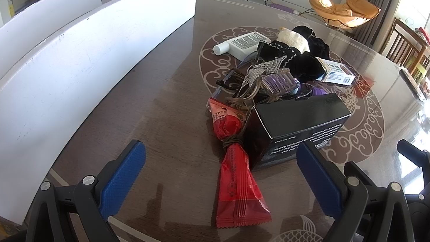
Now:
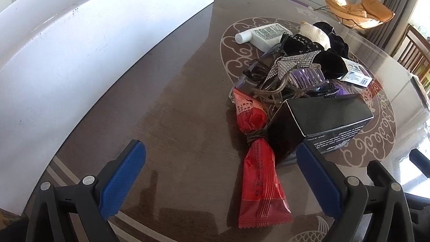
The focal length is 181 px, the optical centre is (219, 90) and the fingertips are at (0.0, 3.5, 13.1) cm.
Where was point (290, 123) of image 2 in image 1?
[260, 127]
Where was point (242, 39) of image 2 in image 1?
[220, 50]
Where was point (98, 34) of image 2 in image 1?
[83, 56]
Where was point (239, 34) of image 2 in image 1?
[217, 45]
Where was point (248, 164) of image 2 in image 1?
[224, 167]
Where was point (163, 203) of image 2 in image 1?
[148, 207]
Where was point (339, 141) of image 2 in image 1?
[317, 141]
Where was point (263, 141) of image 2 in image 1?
[236, 145]
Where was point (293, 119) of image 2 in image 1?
[260, 123]
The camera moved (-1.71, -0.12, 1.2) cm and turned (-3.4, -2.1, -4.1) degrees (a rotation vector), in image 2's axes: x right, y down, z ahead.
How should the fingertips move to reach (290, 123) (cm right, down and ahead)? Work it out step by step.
In image 1: (260, 127)
Lens distortion: too large to triangulate
Estimated depth: about 11.8 cm
Right of the camera: about 5.0 cm
Down from the camera: about 2.3 cm
Offset = (right, down, depth) - fingertips = (5.0, 2.3, 11.8) - (0.0, 3.5, 13.1) = (5.0, -1.2, -1.3) cm
Between the fingers? maybe
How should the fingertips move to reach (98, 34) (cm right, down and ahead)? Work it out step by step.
In image 1: (83, 56)
Lens distortion: too large to triangulate
Estimated depth: about 12.8 cm
Right of the camera: about -10.6 cm
Down from the camera: about -5.0 cm
Offset = (right, down, depth) - fingertips = (-10.6, -5.0, 12.8) - (0.0, 3.5, 13.1) = (-10.6, -8.5, -0.3) cm
Between the fingers? no
